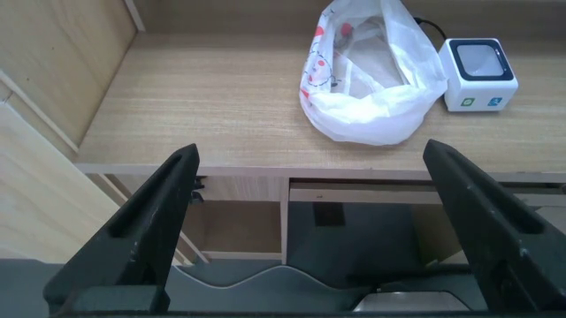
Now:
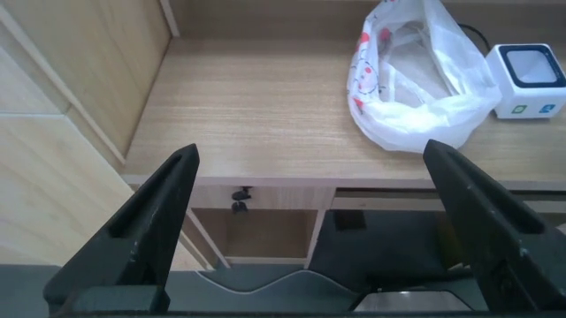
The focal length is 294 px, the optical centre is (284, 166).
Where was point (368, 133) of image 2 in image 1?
[316, 124]
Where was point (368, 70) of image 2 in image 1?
[321, 63]
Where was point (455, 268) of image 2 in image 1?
[431, 264]
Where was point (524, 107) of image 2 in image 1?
[473, 100]
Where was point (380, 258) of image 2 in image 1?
[358, 254]
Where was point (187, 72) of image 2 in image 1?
[149, 66]
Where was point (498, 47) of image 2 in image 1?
[449, 41]
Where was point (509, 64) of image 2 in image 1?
[458, 58]
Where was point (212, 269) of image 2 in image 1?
[191, 264]
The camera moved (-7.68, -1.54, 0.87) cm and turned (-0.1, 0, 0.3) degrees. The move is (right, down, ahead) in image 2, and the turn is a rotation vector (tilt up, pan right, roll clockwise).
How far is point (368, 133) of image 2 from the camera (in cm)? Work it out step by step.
Same point in image 1: (316, 124)
Lens distortion: small
Without the rotation = (316, 124) rotated by (0.1, 0, -0.3) degrees = (316, 123)
Parallax in x = 316 - 368 = -52 px
Pixels from centre = 316 - 284 = 32 px
Depth = (focal length * move right - pixels from centre * move ahead) / parallax = (294 * (-7.68) - 32 * 0.87) / (-52) = (-2257.92 - 27.84) / (-52) = -2285.76 / (-52) = 44.0 cm
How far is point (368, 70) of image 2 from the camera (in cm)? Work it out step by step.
Same point in image 1: (321, 63)
Lens distortion: small
Without the rotation = (321, 63) rotated by (0.1, 0, -0.3) degrees = (320, 62)
Parallax in x = 320 - 368 = -48 px
Pixels from centre = 320 - 284 = 36 px
Depth = (focal length * move right - pixels from centre * move ahead) / parallax = (294 * (-7.68) - 36 * 0.87) / (-48) = (-2257.92 - 31.32) / (-48) = -2289.24 / (-48) = 47.7 cm
